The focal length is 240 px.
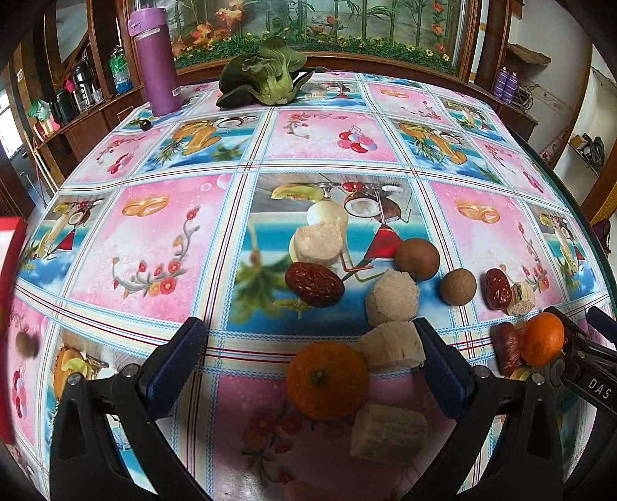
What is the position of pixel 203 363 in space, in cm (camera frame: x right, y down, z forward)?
(-5.0, 5.4, 9.9)

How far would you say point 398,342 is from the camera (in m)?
0.084

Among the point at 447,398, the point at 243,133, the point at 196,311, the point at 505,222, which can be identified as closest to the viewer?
the point at 447,398

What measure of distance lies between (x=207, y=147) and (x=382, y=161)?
175 millimetres

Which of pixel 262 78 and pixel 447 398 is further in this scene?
pixel 262 78

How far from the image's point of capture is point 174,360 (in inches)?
2.90

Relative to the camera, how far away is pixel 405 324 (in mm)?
90

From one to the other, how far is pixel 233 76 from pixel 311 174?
0.193m

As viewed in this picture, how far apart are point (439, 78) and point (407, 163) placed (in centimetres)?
119.4

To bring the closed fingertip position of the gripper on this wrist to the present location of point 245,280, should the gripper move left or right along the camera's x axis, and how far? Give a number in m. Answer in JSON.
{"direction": "left", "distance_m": 0.033}

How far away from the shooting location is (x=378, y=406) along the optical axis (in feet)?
0.261

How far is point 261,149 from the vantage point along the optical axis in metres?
0.206

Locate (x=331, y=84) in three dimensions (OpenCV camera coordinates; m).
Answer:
(0.045, -0.294, 0.335)

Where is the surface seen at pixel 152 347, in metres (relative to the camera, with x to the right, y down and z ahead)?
(-0.083, 0.050, 0.101)

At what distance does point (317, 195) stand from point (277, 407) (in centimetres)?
13.6

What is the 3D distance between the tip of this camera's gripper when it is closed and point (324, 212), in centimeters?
7.0

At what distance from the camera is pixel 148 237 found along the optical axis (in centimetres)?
14.5

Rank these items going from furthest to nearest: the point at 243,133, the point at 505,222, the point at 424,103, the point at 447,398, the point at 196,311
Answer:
the point at 424,103 → the point at 243,133 → the point at 505,222 → the point at 196,311 → the point at 447,398

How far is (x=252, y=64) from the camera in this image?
220mm

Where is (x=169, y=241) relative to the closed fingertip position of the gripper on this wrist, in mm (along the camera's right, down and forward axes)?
(-93, -44, 12)

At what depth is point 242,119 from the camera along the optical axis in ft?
0.836

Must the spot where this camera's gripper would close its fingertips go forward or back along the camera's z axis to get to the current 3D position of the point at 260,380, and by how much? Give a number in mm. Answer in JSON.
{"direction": "back", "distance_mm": 34}

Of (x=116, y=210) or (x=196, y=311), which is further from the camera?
(x=116, y=210)

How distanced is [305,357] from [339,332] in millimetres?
32

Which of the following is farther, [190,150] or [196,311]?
[190,150]

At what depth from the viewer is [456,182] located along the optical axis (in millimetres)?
185

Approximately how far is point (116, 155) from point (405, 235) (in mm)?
365
